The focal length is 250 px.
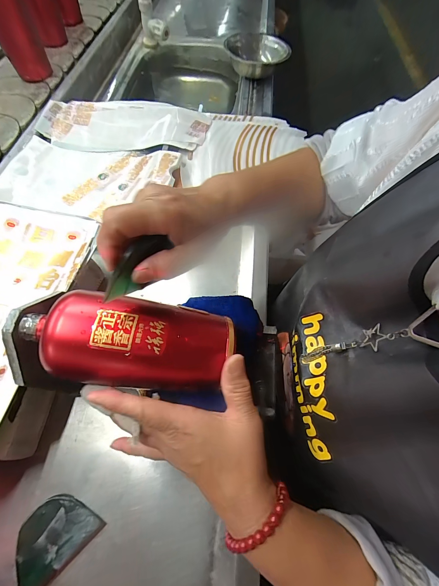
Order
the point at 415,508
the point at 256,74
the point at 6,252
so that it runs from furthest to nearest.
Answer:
the point at 256,74 > the point at 6,252 > the point at 415,508

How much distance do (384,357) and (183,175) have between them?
0.43 meters

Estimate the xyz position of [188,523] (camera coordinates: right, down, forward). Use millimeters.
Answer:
(-32, 235, 261)

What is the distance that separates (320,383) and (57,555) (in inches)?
11.87

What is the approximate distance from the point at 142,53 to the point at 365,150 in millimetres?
822

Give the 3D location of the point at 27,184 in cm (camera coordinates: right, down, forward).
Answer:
(-35.5, -20.1, 47.1)

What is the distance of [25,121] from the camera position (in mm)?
542

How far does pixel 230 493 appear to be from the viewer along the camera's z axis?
0.626 ft

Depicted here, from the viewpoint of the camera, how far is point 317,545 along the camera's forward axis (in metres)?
0.18

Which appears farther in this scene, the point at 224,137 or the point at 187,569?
the point at 224,137

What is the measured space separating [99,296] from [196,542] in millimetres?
263

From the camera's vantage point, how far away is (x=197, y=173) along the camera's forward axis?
473 millimetres

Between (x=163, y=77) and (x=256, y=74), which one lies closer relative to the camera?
(x=256, y=74)

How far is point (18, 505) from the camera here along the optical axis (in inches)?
10.62

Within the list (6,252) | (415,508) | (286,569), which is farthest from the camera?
(6,252)

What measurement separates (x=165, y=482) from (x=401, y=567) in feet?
0.72

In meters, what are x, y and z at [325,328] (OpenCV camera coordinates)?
(0.097, 0.032, 0.232)

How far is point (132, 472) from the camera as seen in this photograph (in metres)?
0.28

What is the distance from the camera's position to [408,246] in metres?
0.16

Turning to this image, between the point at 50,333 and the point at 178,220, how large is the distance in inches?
5.84

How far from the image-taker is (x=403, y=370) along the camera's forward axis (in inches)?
6.27

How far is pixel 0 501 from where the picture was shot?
0.27 m

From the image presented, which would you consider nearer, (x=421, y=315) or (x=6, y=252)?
(x=421, y=315)
